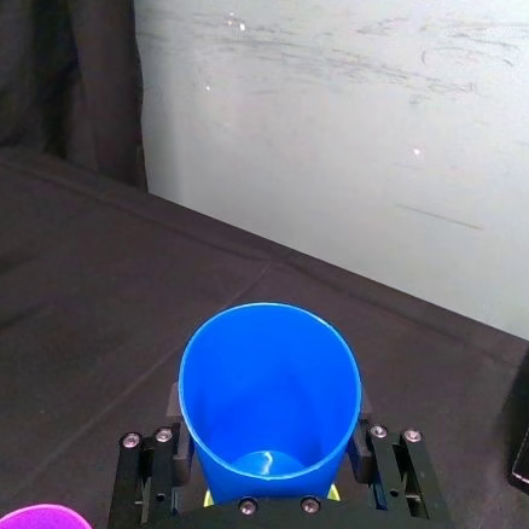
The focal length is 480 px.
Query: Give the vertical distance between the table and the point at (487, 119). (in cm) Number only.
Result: 10.3
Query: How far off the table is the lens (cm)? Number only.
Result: 30.5
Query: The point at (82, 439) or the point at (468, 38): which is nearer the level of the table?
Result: point at (82, 439)
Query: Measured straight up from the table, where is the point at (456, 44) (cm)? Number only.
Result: 18.7
